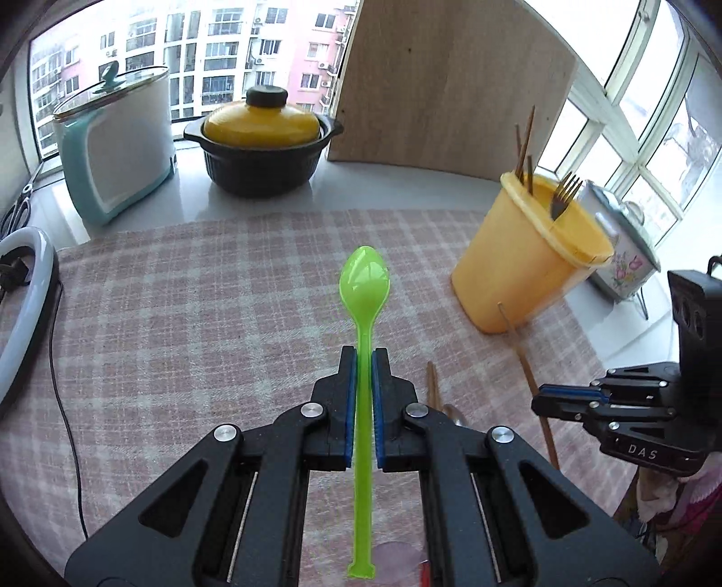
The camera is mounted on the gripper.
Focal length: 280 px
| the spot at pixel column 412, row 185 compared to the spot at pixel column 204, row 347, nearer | the spot at pixel column 204, row 347 |
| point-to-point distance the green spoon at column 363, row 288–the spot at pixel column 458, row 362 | 16.3 centimeters |
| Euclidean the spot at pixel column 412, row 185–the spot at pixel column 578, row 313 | 35.2 centimeters |
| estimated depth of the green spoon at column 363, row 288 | 13.0 centimeters |
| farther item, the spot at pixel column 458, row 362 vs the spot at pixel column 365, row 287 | the spot at pixel column 458, row 362 |
